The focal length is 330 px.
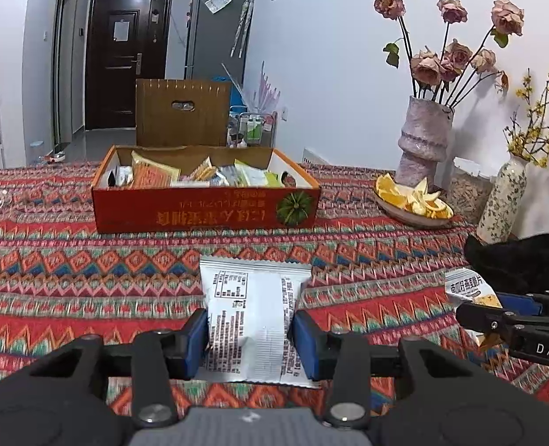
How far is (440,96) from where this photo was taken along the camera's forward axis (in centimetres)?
66.9

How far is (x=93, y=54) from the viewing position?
359.1 cm

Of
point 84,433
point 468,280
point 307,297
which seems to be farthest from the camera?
point 307,297

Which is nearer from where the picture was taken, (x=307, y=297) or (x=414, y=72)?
(x=307, y=297)

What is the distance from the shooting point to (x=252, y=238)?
17.72 inches

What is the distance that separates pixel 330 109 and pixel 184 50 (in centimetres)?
353.0

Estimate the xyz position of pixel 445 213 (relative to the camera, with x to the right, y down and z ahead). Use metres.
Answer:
(0.320, -0.019, 0.559)

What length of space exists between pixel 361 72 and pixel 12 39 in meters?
2.540

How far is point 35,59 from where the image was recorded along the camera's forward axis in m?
2.020

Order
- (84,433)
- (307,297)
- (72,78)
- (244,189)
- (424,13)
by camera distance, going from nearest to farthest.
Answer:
(84,433)
(307,297)
(244,189)
(424,13)
(72,78)

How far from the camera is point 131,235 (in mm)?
411

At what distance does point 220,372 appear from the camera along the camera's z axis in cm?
12.2

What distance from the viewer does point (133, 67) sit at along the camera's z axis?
12.796 ft

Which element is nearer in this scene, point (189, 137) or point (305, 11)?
point (189, 137)

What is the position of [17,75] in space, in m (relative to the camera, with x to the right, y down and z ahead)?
(-1.983, -1.200, 1.798)

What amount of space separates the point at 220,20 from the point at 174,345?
10.315 ft

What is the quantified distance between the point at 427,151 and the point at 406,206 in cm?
24.1

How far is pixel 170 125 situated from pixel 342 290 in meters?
1.059

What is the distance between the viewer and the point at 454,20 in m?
0.488

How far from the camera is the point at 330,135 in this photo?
1.472 m

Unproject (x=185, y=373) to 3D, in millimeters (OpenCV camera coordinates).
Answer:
(-27, 46, 91)

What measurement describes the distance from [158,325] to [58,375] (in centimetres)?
22.1

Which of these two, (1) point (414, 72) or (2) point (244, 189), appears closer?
(2) point (244, 189)
